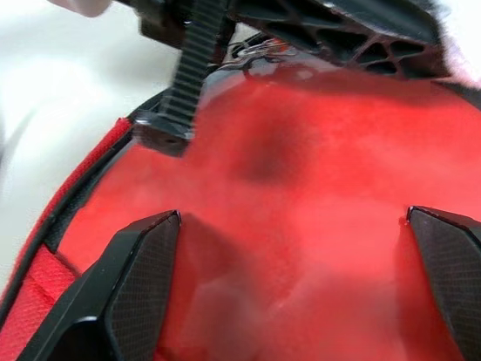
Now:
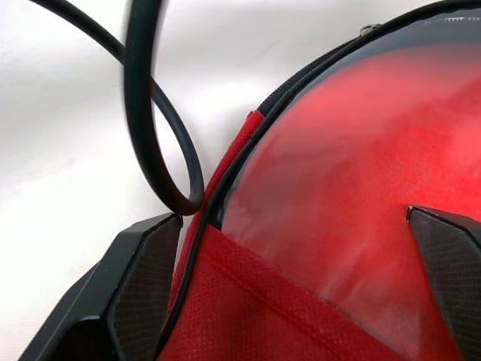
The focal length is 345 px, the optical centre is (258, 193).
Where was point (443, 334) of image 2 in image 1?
on the gripper
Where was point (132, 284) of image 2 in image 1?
on the gripper
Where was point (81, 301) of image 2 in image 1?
on the gripper
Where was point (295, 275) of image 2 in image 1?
hidden
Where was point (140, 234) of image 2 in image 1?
on the gripper
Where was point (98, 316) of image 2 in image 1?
on the gripper
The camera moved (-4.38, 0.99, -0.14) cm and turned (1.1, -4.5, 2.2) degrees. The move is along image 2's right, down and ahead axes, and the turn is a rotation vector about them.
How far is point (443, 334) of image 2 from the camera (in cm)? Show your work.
Match in image 1: it moves with the camera, so can't triangulate
Estimated depth ≈ 8.6 cm
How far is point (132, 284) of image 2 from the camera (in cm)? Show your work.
Match in image 1: it moves with the camera, so can't triangulate
Estimated depth ≈ 6.6 cm
